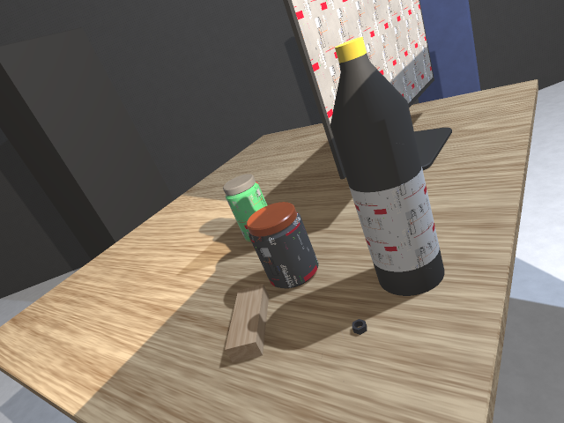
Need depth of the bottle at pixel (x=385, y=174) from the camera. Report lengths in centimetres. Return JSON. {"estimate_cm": 41.2}
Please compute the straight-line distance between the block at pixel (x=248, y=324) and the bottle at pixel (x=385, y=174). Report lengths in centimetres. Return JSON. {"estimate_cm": 26.9}
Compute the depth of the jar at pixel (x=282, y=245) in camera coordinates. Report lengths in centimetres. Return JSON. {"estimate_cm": 54.9}
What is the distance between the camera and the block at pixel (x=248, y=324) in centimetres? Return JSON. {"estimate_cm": 51.0}
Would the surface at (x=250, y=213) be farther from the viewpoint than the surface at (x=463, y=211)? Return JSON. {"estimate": true}
